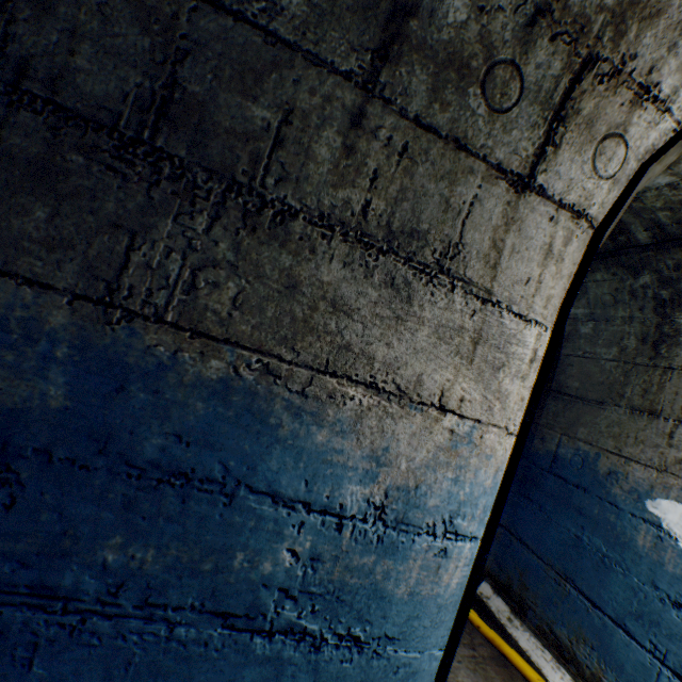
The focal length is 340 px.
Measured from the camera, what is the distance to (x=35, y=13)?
25.7 inches

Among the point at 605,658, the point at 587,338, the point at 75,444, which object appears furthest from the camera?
the point at 587,338

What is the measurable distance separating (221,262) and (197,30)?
48cm

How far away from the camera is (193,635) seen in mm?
814

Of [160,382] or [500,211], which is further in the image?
[500,211]

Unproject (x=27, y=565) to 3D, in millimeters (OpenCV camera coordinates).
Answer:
(-660, 472, 717)

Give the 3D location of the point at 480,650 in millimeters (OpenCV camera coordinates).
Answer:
(966, 2151, 2369)

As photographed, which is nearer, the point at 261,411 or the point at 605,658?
the point at 261,411

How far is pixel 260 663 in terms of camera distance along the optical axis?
33.9 inches

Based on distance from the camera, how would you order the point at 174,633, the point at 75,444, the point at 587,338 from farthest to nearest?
the point at 587,338
the point at 174,633
the point at 75,444

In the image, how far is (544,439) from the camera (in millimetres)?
2973

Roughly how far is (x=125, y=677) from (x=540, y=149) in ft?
5.44

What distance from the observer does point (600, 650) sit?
84.2 inches

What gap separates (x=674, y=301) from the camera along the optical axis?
2258mm

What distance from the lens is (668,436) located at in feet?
7.13

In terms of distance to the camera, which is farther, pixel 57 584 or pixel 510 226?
pixel 510 226

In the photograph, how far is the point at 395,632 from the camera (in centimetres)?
95

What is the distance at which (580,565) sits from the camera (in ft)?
7.87

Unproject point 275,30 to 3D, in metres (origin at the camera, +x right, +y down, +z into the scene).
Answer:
(-0.14, -0.68, 0.75)

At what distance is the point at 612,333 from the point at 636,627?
1.91 m

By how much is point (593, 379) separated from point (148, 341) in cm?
317

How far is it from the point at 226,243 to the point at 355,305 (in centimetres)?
33

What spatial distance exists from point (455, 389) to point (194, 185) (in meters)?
0.82
